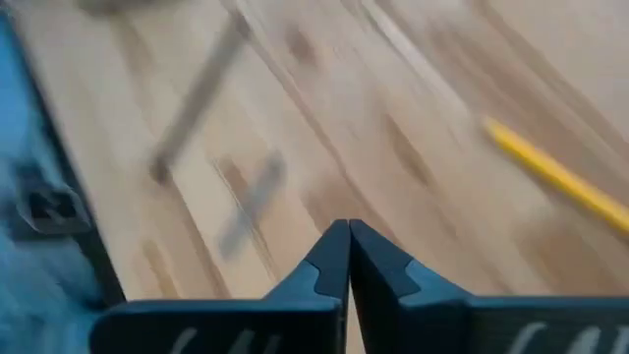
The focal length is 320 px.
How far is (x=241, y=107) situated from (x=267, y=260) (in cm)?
12.6

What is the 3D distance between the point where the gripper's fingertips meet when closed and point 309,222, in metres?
0.128

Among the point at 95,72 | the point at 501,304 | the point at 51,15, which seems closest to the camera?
the point at 501,304

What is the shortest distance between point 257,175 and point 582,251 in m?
0.218

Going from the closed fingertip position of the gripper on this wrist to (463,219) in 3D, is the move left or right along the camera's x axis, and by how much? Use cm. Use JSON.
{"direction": "right", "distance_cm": 8.1}

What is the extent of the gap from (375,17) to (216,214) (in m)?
0.198

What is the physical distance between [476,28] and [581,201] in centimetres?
12.9

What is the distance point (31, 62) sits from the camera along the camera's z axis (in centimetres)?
35.7

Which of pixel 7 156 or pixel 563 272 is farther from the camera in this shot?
pixel 7 156

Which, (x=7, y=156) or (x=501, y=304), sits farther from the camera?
(x=7, y=156)

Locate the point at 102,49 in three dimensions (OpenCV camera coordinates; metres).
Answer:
(-0.225, -0.132, 0.325)

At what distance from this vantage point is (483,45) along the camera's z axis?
8.39 inches

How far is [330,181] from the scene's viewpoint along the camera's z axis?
234mm

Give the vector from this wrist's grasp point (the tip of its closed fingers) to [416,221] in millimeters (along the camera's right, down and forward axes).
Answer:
(54, 11, 104)

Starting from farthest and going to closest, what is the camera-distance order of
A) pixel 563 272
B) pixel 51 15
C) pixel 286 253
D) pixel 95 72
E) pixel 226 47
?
1. pixel 51 15
2. pixel 95 72
3. pixel 226 47
4. pixel 286 253
5. pixel 563 272

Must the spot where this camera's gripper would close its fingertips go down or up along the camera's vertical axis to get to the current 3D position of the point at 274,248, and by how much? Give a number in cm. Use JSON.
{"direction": "down", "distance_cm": 3.5}

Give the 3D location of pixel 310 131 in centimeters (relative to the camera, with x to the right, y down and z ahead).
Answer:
(-0.8, -3.5, 24.4)

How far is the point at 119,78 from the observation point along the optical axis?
1.027 ft

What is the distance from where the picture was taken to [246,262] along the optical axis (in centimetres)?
24.7

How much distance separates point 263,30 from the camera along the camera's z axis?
0.268 metres

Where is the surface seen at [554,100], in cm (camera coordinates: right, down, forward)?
(14.6, -4.8, 19.6)

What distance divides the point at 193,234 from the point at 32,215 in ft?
0.483

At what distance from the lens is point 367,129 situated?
231 millimetres

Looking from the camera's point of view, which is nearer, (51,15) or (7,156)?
(7,156)

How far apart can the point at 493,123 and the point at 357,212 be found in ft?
0.351

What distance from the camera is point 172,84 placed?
29.1 cm

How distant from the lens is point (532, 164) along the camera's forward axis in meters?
0.195
